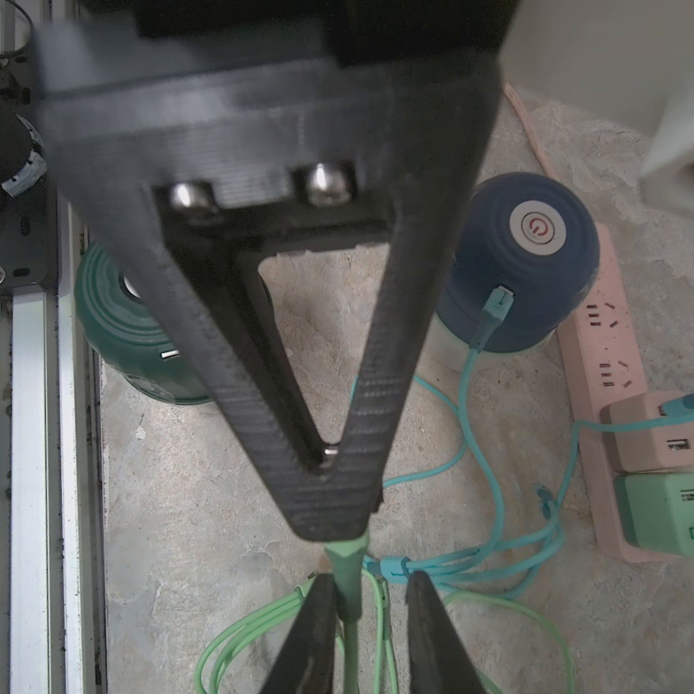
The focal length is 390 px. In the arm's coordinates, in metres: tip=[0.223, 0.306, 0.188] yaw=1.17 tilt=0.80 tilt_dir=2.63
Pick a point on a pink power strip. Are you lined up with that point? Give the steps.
Pink power strip: at (604, 369)
Going straight down, the gripper lands at: (371, 590)
Error right in the image ~ 0.183 m
Error up in the image ~ 0.108 m
Image right, in the arm's axes = (cos(yaw), sin(yaw)) = (cos(1.17), sin(1.17)) = (0.390, 0.921)
Image up, in the arm's axes = (-sin(yaw), cos(yaw)) = (-0.921, 0.390)
Move = error right * image right + error up * image up = 0.183 * (0.390, 0.921) + 0.108 * (-0.921, 0.390) = (-0.028, 0.211) m
Goal = tip + move = (0.223, 0.306) + (-0.028, 0.211) = (0.195, 0.517) m
Length of the move = sqrt((-0.028)**2 + 0.211**2) = 0.213 m
Lined up (within 0.02 m)? 0.213 >= 0.02, so no
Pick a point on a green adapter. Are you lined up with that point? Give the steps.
Green adapter: at (665, 502)
Going straight down, the gripper lands at: (371, 590)
Error right in the image ~ 0.177 m
Error up in the image ~ 0.023 m
Image right, in the arm's axes = (cos(yaw), sin(yaw)) = (cos(1.17), sin(1.17)) = (0.390, 0.921)
Image up, in the arm's axes = (-sin(yaw), cos(yaw)) = (-0.921, 0.390)
Move = error right * image right + error up * image up = 0.177 * (0.390, 0.921) + 0.023 * (-0.921, 0.390) = (0.048, 0.172) m
Goal = tip + move = (0.223, 0.306) + (0.048, 0.172) = (0.271, 0.478) m
Length of the move = sqrt(0.048**2 + 0.172**2) = 0.179 m
Lined up (within 0.02 m)? 0.179 >= 0.02, so no
